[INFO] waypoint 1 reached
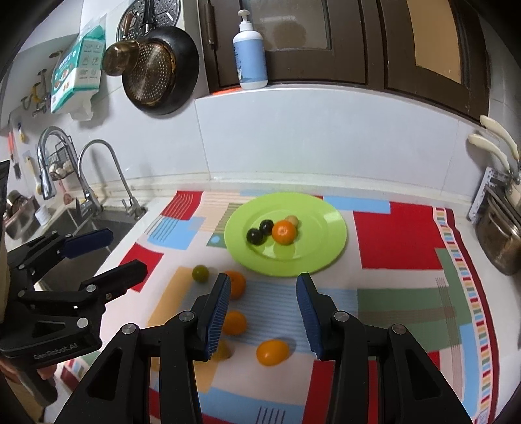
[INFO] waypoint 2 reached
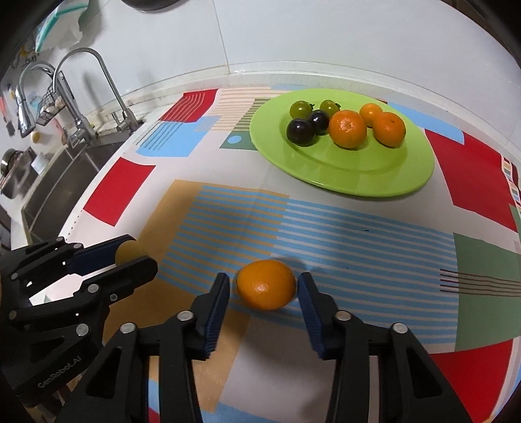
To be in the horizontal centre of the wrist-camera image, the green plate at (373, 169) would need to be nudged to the left.
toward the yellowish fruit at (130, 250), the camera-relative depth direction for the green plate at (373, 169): closer
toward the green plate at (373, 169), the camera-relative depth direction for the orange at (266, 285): farther
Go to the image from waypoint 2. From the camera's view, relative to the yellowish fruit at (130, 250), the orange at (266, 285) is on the right.
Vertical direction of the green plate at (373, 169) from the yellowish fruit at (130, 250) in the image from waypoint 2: up
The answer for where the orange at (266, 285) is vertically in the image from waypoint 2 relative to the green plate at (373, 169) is down.
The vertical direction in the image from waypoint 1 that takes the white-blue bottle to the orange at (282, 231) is down.
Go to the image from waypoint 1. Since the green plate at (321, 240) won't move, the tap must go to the right in the image to meet it.
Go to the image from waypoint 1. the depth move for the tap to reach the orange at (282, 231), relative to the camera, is closer
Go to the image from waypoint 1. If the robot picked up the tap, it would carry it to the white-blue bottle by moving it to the right in the frame.
